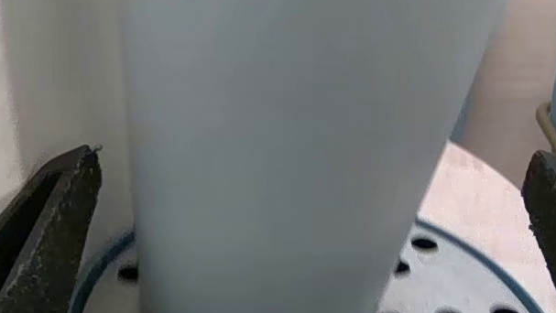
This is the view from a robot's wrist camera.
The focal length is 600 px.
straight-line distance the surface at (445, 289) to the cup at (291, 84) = 5 inches.
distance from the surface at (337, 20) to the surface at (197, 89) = 1 inch.
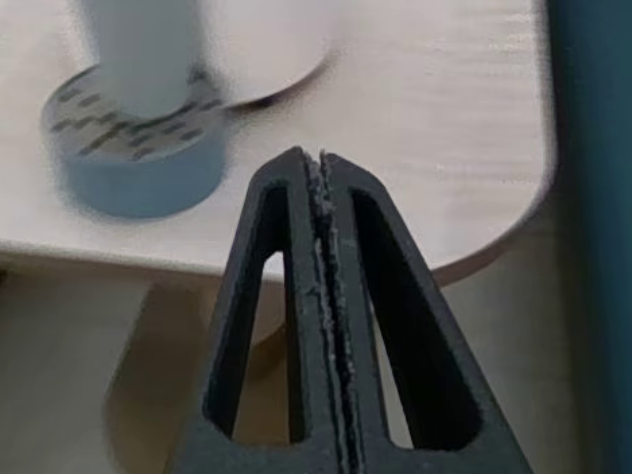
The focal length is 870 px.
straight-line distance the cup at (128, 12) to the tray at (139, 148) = 3 inches.
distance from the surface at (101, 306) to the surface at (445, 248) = 41 inches.
